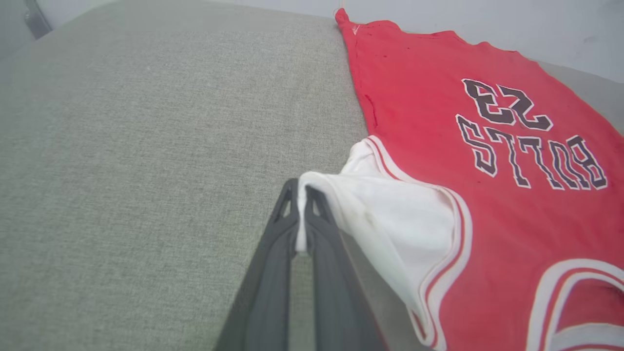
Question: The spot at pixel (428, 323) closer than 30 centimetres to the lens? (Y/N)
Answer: Y

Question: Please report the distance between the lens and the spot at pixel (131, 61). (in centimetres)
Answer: About 24.7 centimetres

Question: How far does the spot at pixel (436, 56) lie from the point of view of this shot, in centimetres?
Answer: About 33.2 centimetres

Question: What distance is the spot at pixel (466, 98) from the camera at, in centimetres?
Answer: About 27.1 centimetres

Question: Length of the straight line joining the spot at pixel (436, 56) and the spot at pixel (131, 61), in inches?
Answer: About 15.0 inches

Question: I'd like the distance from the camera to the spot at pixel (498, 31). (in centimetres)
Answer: About 58.9 centimetres

